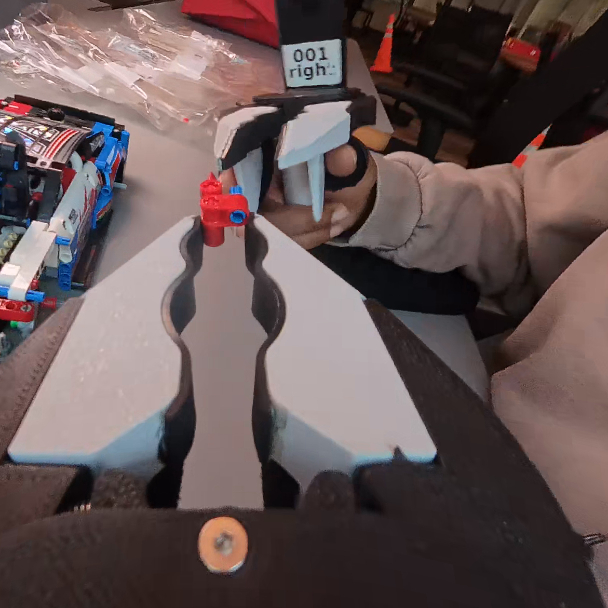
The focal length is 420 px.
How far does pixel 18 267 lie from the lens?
19.2 centimetres

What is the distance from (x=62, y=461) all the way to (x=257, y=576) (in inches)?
1.29

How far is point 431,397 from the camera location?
0.265 ft

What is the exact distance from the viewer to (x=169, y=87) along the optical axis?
1.578ft

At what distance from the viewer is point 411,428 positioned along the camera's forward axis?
0.246ft

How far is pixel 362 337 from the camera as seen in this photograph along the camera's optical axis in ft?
0.296

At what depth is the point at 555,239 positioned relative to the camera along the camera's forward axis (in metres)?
0.389

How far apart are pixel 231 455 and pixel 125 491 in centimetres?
17.6

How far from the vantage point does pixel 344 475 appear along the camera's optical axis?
0.218ft

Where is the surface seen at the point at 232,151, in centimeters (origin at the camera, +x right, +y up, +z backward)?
(-3.4, 7.0, -18.2)

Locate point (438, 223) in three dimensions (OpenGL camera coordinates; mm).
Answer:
(106, 69, -368)

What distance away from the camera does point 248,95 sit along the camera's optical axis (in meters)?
0.511

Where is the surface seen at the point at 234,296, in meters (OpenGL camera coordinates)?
(-0.056, 0.007, -0.313)

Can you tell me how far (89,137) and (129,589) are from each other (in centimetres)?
32.1

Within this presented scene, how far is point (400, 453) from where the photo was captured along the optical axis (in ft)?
0.234
